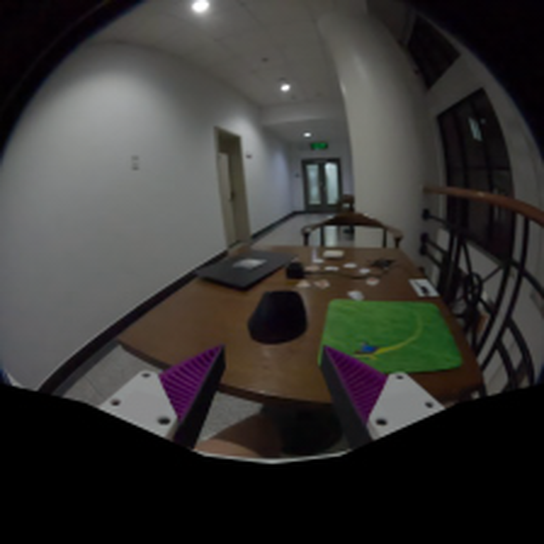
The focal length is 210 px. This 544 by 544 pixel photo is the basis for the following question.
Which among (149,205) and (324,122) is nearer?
(149,205)

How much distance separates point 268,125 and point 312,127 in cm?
95.7

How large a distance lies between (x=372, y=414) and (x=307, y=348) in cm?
26.4

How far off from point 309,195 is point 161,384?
6209 mm

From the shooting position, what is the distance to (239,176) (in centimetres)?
318.2

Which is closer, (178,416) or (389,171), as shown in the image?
(178,416)

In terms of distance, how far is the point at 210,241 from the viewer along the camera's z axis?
8.380 ft

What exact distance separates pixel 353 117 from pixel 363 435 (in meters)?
1.907

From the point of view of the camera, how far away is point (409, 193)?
1.202m

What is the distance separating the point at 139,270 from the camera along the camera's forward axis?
5.179 feet

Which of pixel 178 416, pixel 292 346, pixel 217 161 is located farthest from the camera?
pixel 217 161

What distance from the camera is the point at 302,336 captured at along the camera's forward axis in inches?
13.95

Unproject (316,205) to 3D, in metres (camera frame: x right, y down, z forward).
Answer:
(1.275, -1.895, 5.812)

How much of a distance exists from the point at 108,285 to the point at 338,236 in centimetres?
355.3

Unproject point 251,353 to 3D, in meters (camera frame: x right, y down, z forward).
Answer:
(-0.034, 0.132, 0.324)

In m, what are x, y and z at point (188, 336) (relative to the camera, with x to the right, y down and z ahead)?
(-0.161, 0.124, 0.371)

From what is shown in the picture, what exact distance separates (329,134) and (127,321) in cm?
527.8

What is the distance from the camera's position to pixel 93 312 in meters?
1.119

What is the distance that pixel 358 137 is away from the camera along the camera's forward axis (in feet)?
4.402

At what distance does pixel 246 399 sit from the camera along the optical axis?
26.3cm

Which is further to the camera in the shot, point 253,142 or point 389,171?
point 253,142

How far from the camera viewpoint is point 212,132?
220.2 centimetres

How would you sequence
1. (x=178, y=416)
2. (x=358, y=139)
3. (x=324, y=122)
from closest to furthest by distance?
(x=178, y=416), (x=358, y=139), (x=324, y=122)
